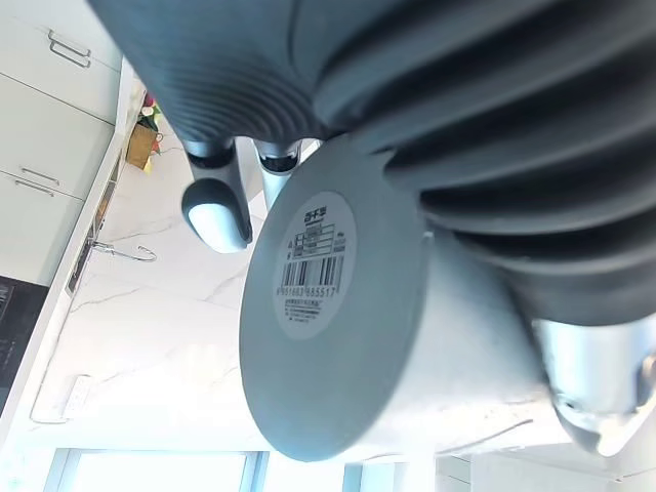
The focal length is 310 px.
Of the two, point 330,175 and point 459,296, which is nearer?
point 459,296

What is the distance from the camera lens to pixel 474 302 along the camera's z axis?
6.5 cm

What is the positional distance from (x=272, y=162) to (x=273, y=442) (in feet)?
0.325

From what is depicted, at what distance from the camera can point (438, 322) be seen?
0.200 feet

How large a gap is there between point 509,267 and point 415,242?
1.9 cm

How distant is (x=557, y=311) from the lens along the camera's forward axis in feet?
0.208

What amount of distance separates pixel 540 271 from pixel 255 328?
0.084 m

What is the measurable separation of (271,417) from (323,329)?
0.106 ft

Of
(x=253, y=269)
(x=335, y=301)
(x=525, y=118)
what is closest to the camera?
(x=525, y=118)

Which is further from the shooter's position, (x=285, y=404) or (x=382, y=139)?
(x=285, y=404)

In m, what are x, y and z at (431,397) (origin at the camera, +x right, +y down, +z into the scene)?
(0.020, 0.030, 0.064)

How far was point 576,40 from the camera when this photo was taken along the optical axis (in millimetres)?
41

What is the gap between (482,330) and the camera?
2.62 inches

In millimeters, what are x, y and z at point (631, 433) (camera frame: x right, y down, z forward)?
(74, 45, 77)

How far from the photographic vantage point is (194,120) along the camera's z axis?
82 mm

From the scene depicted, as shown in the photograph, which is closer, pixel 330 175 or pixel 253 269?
pixel 330 175

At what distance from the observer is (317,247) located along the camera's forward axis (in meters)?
0.088

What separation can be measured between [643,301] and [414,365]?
0.043 m

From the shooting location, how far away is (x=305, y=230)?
93mm

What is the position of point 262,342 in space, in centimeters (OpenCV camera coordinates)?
(-2.4, 2.8, 10.0)

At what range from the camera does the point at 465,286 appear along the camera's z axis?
2.51 inches

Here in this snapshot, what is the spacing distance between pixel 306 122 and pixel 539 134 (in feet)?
0.179

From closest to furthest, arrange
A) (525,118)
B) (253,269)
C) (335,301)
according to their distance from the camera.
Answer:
(525,118) < (335,301) < (253,269)
